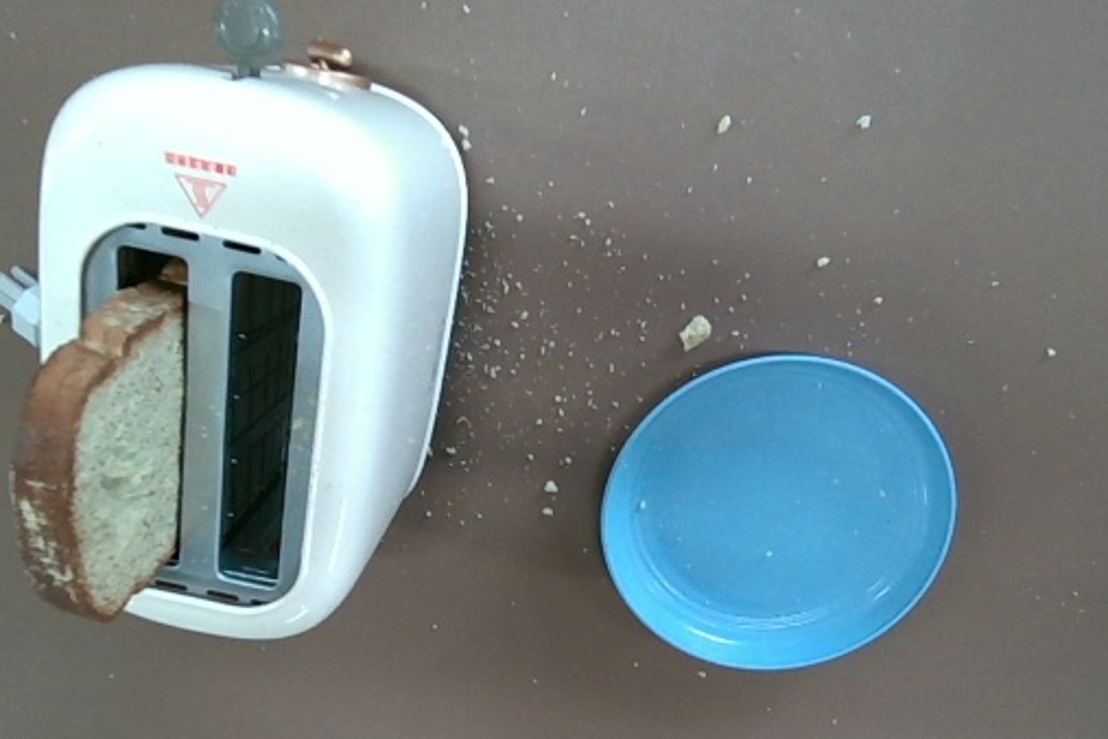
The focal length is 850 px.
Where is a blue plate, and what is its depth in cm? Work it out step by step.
Location: (781, 501)
Edges: (604, 511), (956, 511)
Apparent size = 956 - 604 = 352 px
Real size ≈ 19.7 cm
Depth = focal length · real size / apparent size = 850 · 19.7 / 352 = 47.6 cm
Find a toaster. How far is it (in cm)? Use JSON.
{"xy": [304, 189], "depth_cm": 28.3}
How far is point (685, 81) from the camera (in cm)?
41.0
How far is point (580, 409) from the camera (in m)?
0.481
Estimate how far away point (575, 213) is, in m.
0.438
